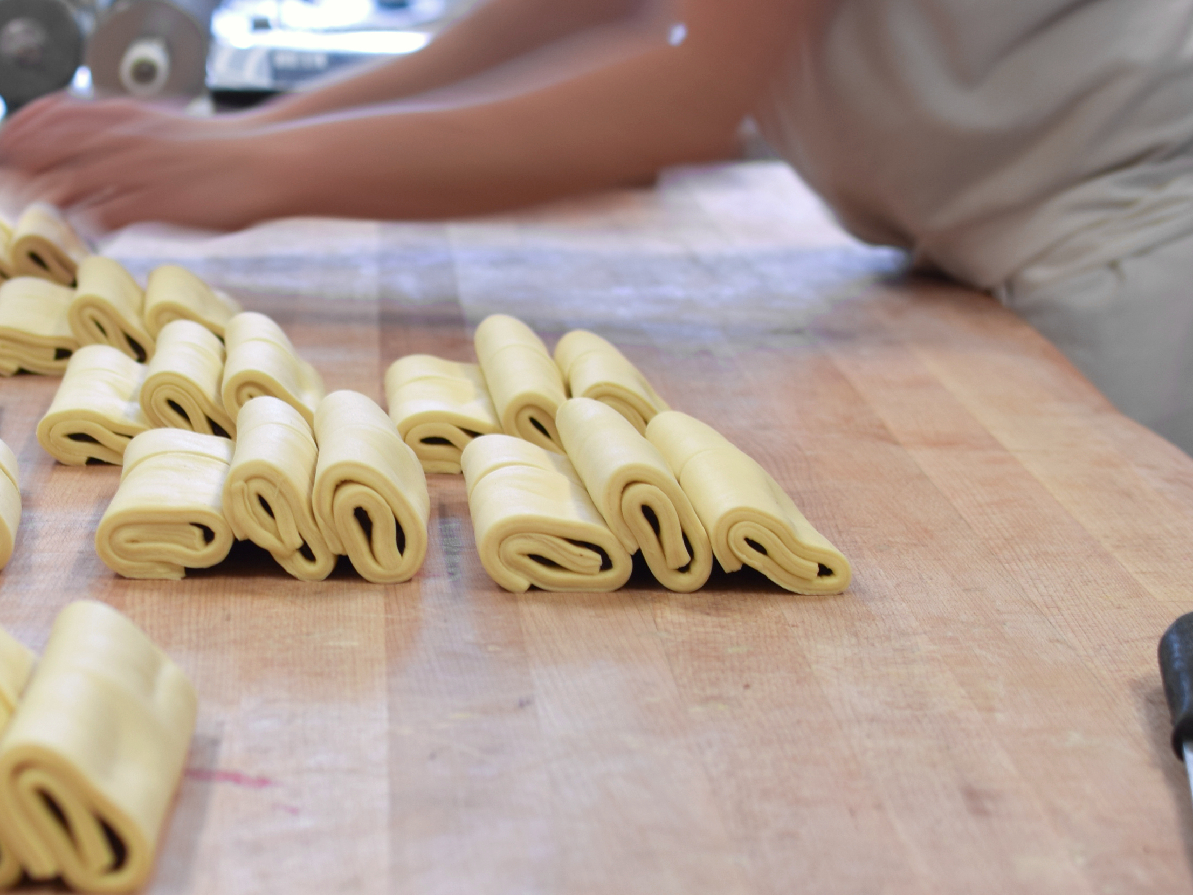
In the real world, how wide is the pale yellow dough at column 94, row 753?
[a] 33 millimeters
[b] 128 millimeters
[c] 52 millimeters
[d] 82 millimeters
[c]
